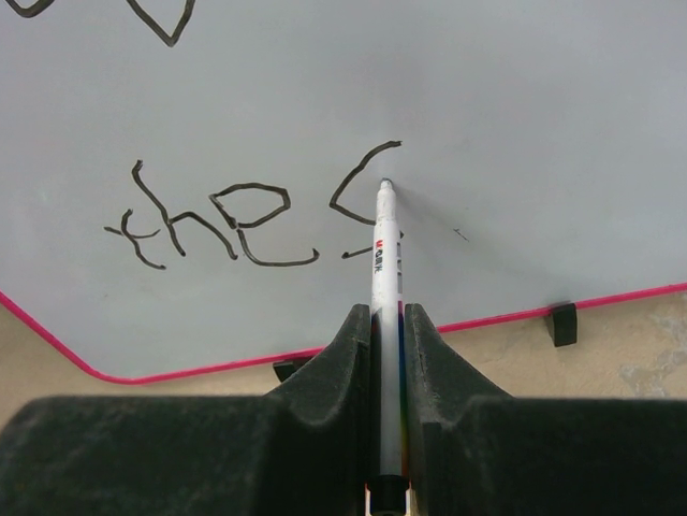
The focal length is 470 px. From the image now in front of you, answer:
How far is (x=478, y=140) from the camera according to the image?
17.9 centimetres

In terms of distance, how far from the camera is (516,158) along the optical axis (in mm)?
183

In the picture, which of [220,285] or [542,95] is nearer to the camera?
[542,95]

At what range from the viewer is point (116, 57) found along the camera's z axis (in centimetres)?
16.9

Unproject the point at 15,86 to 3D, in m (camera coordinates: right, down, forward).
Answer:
(-0.116, -0.061, 0.180)

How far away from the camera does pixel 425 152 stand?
0.607ft

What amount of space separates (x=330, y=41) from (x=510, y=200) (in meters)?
0.10

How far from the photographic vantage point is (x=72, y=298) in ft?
0.84

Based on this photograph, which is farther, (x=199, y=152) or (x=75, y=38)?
(x=199, y=152)

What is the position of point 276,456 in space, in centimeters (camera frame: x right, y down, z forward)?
(-0.4, 1.4, 3.2)

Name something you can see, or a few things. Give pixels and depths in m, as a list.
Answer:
- whiteboard (628, 130): 0.170 m
- marker (390, 268): 0.158 m

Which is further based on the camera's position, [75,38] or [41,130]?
[41,130]

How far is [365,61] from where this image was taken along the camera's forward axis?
6.38 inches

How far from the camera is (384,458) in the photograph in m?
0.09

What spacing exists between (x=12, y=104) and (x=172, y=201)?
0.06 meters

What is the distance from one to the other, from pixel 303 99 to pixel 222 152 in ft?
0.13

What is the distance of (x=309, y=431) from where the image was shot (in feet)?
0.13

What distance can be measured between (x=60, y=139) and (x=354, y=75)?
118mm
